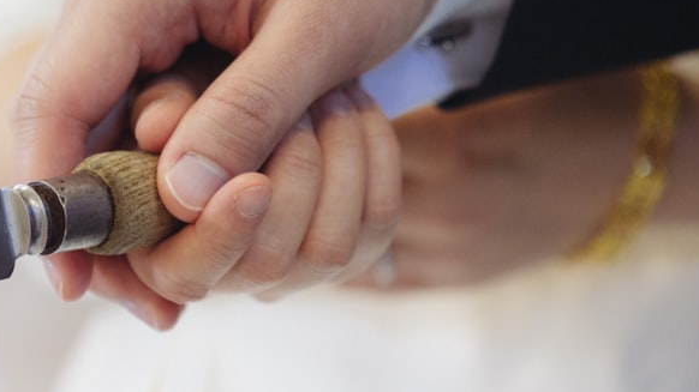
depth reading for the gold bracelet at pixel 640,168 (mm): 542
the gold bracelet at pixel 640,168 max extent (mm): 69
